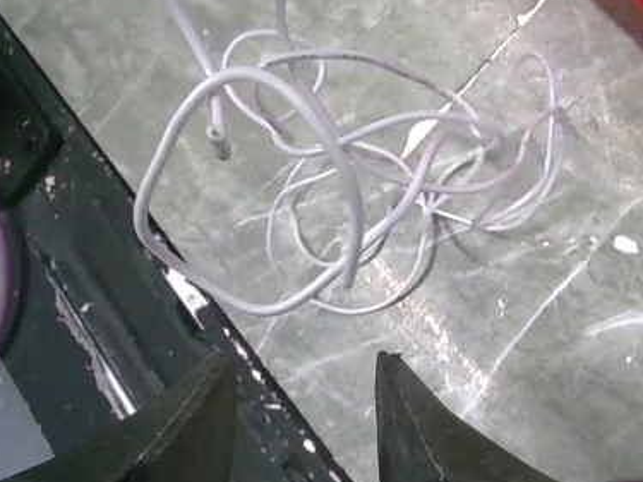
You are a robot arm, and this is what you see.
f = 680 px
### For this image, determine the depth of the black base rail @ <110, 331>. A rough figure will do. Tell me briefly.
I'd estimate 33 cm.

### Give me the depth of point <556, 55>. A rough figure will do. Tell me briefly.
25 cm or so.

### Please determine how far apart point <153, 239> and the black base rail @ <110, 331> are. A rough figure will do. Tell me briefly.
Around 5 cm.

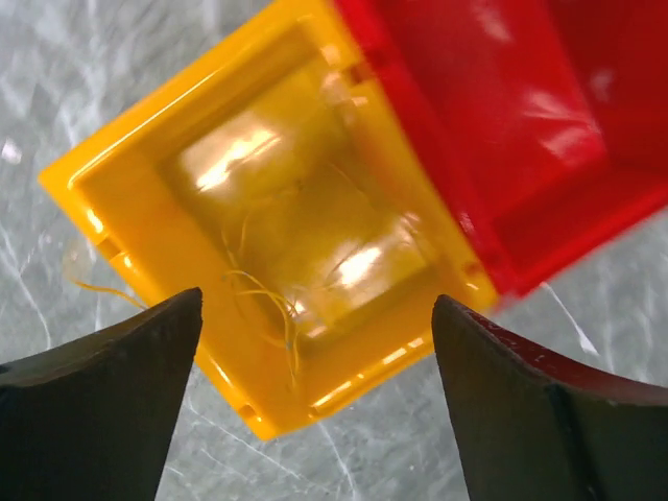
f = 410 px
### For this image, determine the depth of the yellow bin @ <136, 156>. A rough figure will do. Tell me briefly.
I'd estimate 16 cm.

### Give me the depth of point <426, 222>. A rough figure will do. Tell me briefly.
17 cm or so.

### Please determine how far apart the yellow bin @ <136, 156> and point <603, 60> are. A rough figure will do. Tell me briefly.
Around 22 cm.

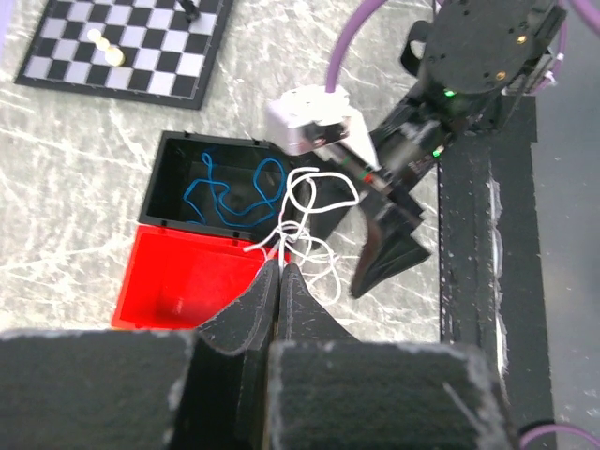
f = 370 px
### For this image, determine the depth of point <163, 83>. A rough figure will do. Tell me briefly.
I'd estimate 54 cm.

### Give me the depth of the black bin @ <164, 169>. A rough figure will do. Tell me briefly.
46 cm or so.

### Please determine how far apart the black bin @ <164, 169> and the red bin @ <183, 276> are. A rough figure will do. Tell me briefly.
Around 14 cm.

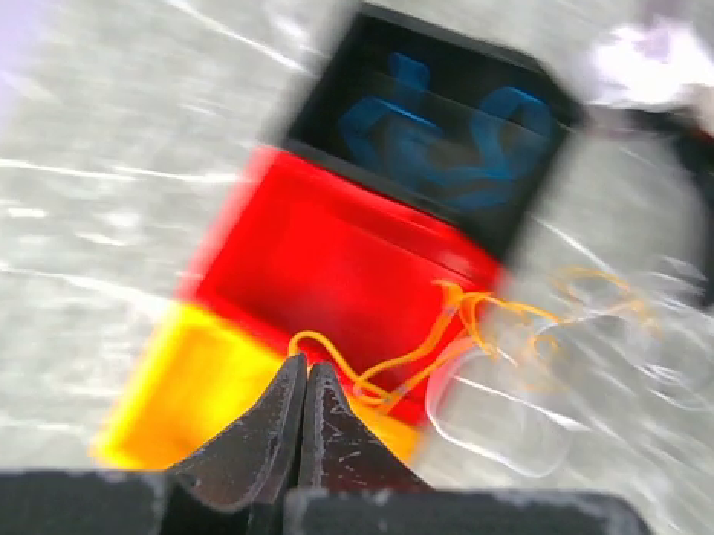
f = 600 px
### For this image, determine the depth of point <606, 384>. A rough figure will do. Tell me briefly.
I'd estimate 40 cm.

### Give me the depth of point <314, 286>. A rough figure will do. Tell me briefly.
47 cm or so.

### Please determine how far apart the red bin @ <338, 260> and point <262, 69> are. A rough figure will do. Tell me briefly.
Around 19 cm.

